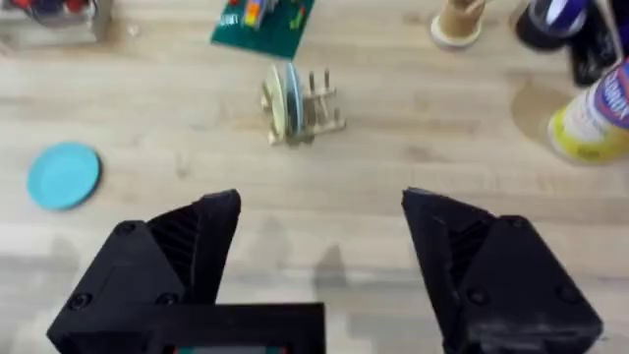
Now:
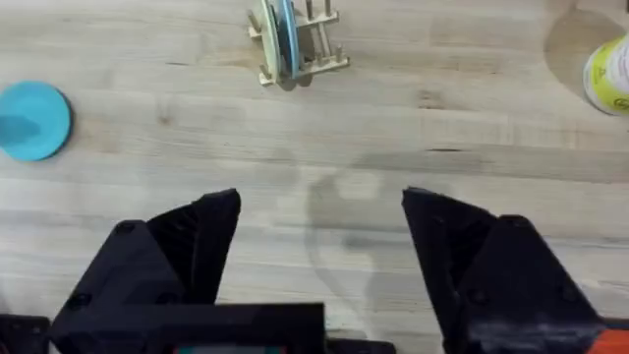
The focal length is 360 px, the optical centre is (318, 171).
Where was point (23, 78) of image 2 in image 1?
[63, 139]
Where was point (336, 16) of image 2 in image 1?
[334, 90]
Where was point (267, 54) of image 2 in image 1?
[276, 116]
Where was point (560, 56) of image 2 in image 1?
[525, 119]
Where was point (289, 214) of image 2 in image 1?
[292, 258]
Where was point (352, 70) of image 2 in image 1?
[348, 132]
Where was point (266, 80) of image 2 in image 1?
[274, 138]
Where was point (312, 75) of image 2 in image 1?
[313, 136]
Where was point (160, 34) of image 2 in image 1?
[186, 105]
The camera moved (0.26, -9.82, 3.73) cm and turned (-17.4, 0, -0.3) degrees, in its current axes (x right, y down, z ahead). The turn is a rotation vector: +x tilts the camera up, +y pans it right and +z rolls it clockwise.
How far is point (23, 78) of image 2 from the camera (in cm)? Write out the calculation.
Match in image 1: (63, 139)
Lens distortion: small
Corrected for the turn = (63, 139) rotated by (17.4, 0, 0.3) degrees = (43, 21)
Parallax in y = 21 - 78 = -57 px
Pixels from centre = 21 - 171 = -150 px
Depth = (focal length * move down - pixels from centre * move ahead) / parallax = (360 * (-9.82) - (-150) * 3.73) / (-57) = (-3535.2 - (-559.5)) / (-57) = -2975.7 / (-57) = 52.2 cm
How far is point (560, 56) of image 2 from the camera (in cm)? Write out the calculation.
Match in image 1: (525, 119)
Lens distortion: small
Corrected for the turn = (525, 119) rotated by (17.4, 0, 0.3) degrees = (546, 0)
Parallax in y = 0 - 56 = -56 px
Pixels from centre = 0 - 171 = -171 px
Depth = (focal length * move down - pixels from centre * move ahead) / parallax = (360 * (-9.82) - (-171) * 3.73) / (-56) = (-3535.2 - (-637.83)) / (-56) = -2897.37 / (-56) = 51.7 cm
